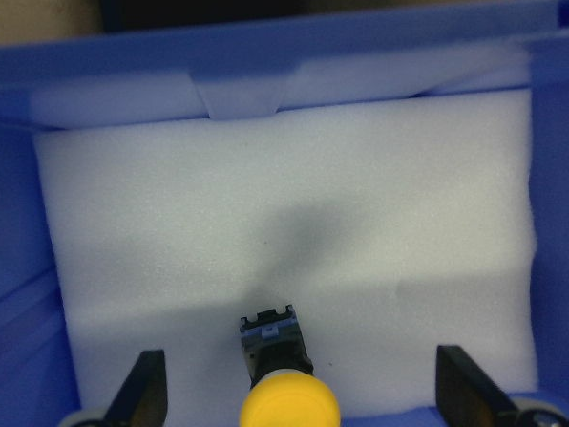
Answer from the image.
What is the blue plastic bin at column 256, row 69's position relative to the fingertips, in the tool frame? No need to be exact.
14 mm to the left, 97 mm up and 28 mm back
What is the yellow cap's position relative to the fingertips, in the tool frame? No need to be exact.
4 mm to the left, 16 mm down and 1 mm forward
